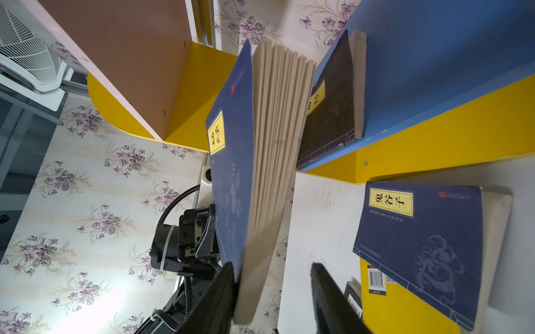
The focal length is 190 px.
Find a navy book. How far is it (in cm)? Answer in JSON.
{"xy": [418, 239], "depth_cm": 23.7}
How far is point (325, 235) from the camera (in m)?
0.503
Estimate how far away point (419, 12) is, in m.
0.164
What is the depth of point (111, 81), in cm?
17.1
